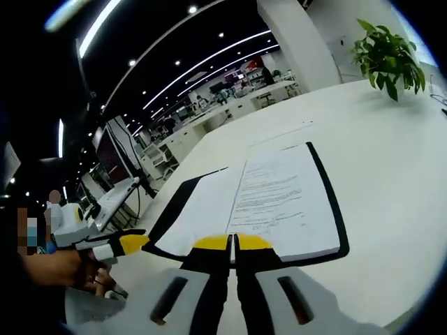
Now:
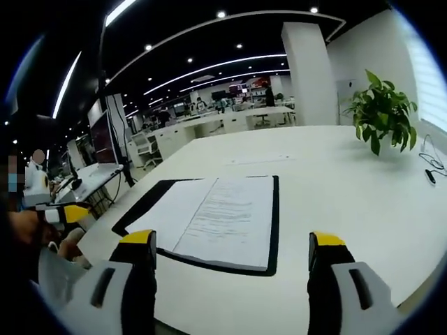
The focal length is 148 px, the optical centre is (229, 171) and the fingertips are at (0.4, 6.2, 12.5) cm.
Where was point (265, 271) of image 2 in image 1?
[337, 252]
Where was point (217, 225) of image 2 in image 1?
[263, 212]
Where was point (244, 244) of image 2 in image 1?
[304, 226]
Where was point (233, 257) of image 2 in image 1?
[296, 246]
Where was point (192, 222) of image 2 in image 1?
[232, 217]
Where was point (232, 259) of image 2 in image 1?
[296, 249]
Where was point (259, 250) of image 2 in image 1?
[325, 228]
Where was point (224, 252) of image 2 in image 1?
[284, 244]
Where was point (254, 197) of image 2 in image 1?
[296, 169]
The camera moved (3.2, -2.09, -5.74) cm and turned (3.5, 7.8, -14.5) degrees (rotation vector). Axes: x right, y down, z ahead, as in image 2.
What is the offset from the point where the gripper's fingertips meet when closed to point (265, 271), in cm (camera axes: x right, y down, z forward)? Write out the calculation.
In image 1: (337, 252)
Lens distortion: too large to triangulate
Depth ≈ 19.5 cm
Right of the camera ≈ 5.8 cm
Down from the camera ≈ 16.4 cm
From the fingertips = (right, down, depth) - fingertips = (5.8, 16.4, 19.5) - (0.4, 6.2, 12.5) = (5.4, 10.2, 7.0) cm
Between the fingers? no
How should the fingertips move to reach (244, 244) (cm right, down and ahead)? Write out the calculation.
In image 1: (304, 226)
Lens distortion: too large to triangulate
Depth ≈ 24.4 cm
Right of the camera ≈ 2.7 cm
Down from the camera ≈ 13.3 cm
From the fingertips = (right, down, depth) - fingertips = (2.7, 13.3, 24.4) - (0.4, 6.2, 12.5) = (2.3, 7.1, 11.9) cm
Between the fingers? no
